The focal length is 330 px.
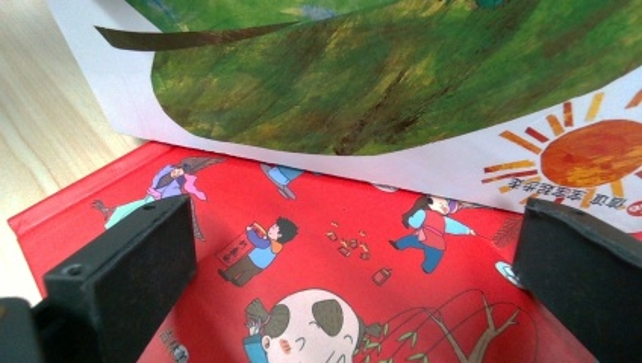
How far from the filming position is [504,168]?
9.0cm

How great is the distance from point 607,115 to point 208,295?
0.11 m

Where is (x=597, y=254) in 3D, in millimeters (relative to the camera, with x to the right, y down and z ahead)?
(51, 14, 60)

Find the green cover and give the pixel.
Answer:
(379,74)

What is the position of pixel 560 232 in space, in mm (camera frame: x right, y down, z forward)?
(50, 11, 68)

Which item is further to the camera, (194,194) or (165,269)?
(194,194)

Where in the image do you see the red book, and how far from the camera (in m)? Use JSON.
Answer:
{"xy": [303, 250], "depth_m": 0.098}

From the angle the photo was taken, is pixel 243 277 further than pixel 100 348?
Yes

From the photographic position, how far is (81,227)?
0.337 ft

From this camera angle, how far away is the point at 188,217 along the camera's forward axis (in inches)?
3.08

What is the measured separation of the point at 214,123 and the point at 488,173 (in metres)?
0.08

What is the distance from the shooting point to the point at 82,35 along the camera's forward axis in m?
0.10

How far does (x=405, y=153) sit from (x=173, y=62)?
2.81 inches

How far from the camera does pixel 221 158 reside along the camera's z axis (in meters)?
0.12

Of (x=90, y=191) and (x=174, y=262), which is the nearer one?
(x=174, y=262)

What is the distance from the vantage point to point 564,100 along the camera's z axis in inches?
2.87

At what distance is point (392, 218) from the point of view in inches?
4.06

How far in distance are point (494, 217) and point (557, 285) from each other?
35mm

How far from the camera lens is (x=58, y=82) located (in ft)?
0.51
